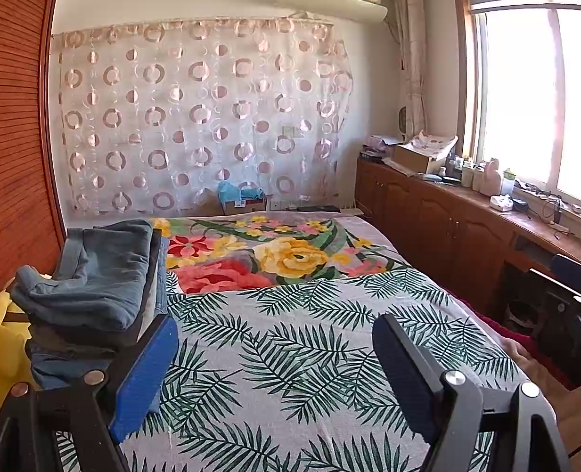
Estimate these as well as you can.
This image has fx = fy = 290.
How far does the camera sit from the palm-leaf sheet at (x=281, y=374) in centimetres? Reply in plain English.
The range from the camera to the palm-leaf sheet at (x=281, y=374) is 34.6 cm.
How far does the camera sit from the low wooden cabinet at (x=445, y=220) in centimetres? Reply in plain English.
The range from the camera to the low wooden cabinet at (x=445, y=220) is 154.3 cm.
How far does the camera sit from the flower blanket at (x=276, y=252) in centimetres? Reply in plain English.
The range from the camera to the flower blanket at (x=276, y=252) is 121.3 cm.
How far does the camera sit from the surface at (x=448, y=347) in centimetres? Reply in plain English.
The range from the camera to the surface at (x=448, y=347) is 38.8 cm.
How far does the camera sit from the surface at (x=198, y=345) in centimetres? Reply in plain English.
The range from the camera to the surface at (x=198, y=345) is 38.1 cm.
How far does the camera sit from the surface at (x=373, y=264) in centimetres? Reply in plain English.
The range from the camera to the surface at (x=373, y=264) is 117.8 cm.
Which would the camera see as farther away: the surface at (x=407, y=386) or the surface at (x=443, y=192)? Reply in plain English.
For the surface at (x=407, y=386) versus the surface at (x=443, y=192), the deeper object is the surface at (x=443, y=192).
